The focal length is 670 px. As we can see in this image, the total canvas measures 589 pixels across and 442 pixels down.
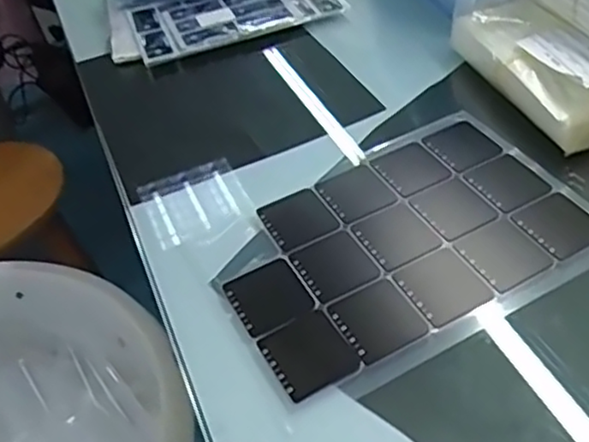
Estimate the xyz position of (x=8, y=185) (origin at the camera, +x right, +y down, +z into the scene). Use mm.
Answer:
(-492, -62, 1203)

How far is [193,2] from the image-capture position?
0.788 m

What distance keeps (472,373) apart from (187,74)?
0.472 m

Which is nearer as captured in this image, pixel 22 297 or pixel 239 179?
pixel 239 179

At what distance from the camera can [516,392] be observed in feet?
1.313

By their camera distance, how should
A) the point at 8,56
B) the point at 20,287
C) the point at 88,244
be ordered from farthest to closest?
1. the point at 88,244
2. the point at 8,56
3. the point at 20,287

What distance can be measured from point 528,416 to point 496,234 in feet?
0.460

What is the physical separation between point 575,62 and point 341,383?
1.066 feet

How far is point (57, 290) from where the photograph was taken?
808 mm

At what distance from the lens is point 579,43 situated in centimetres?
54.6

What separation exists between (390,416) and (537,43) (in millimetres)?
352

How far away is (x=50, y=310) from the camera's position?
0.823 m

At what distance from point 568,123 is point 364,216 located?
0.581 ft

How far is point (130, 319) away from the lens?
76.9 cm

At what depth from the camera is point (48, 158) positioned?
3.798 feet

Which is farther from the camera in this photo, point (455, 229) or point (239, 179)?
point (239, 179)

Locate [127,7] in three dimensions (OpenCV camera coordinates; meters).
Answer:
(-0.192, -0.247, 0.789)

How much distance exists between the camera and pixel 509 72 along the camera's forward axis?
57.3 centimetres

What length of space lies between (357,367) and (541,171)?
0.237m

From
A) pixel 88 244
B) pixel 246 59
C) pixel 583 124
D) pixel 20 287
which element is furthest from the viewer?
pixel 88 244

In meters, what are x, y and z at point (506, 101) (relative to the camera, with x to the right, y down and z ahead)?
(0.191, -0.108, 0.593)

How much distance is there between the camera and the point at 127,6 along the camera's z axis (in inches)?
31.14
